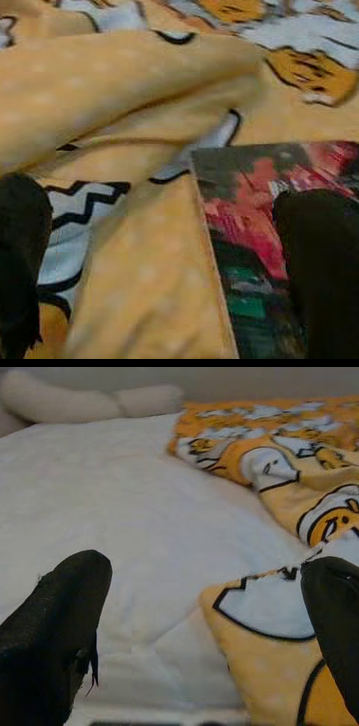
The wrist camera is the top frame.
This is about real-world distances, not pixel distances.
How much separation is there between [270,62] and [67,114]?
28.8 centimetres

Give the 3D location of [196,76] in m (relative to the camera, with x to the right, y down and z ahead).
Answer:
(0.012, -0.081, 0.364)

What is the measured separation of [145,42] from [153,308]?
0.633 feet

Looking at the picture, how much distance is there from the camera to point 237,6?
0.654 metres

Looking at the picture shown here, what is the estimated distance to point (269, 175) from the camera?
35.4 cm

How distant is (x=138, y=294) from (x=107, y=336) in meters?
0.031

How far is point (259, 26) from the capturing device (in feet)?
1.988

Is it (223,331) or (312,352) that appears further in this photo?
(223,331)

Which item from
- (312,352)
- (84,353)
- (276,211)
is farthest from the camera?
(84,353)

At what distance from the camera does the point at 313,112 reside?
45.1 cm

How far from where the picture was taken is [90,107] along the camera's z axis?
11.82 inches

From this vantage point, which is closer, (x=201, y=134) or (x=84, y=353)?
(x=84, y=353)

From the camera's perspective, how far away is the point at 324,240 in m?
0.087

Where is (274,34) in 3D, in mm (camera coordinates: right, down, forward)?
(119, -183, 583)

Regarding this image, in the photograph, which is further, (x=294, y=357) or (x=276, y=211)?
(x=294, y=357)

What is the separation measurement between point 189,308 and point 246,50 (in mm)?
233

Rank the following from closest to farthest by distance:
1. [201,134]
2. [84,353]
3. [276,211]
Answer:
[276,211] < [84,353] < [201,134]

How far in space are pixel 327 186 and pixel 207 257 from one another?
112mm

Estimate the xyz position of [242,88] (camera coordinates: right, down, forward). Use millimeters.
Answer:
(55, -82, 417)

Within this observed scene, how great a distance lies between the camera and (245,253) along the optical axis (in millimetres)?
311

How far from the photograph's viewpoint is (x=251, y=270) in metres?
0.304

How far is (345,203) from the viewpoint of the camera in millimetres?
93

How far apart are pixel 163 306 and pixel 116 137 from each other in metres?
0.115
